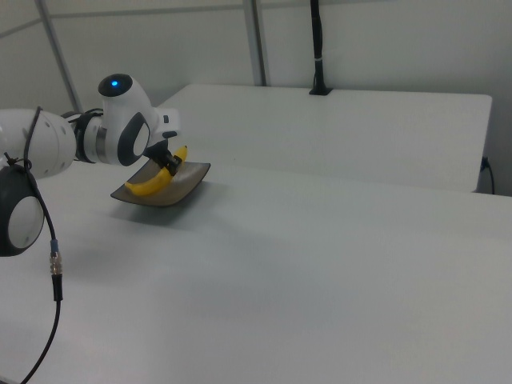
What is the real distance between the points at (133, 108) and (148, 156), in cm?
19.4
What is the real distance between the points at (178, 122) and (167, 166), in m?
0.17
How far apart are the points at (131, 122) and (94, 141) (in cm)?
8.1
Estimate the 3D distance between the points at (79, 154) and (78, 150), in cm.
0.8
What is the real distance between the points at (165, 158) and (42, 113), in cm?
44.7
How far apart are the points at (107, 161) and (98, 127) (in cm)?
6.9
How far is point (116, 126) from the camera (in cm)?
95.6
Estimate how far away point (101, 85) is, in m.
0.97
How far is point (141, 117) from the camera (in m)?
1.00
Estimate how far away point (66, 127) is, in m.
0.77
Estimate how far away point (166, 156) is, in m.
1.18
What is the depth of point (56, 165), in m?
0.75
